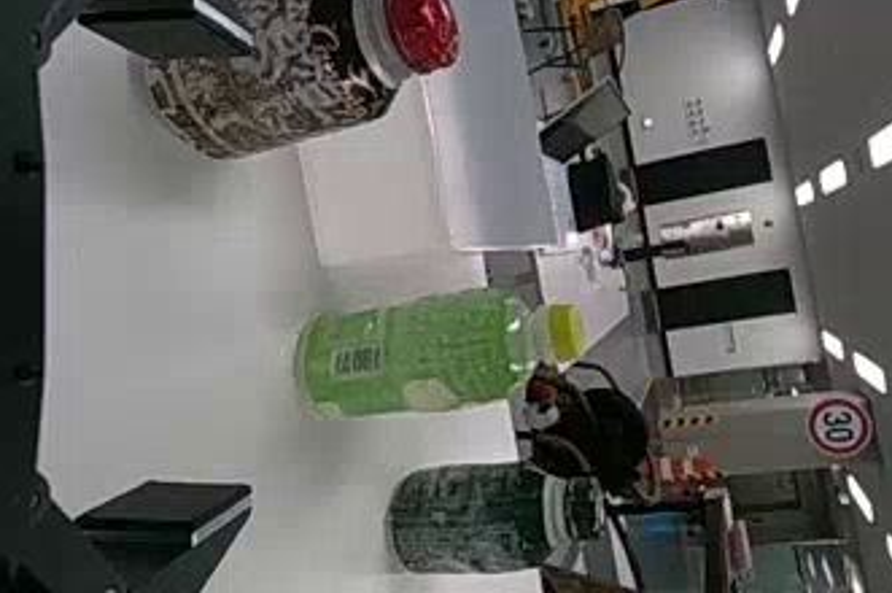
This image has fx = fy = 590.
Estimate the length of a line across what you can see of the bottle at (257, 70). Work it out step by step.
Actual size ≈ 13.0 cm
Endpoints: (154, 101), (451, 13)
Size in pixels = √((451 − 154)² + (101 − 13)²) = 310 px
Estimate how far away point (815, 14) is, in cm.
648.5
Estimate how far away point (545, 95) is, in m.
5.023
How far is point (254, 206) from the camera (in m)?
0.303
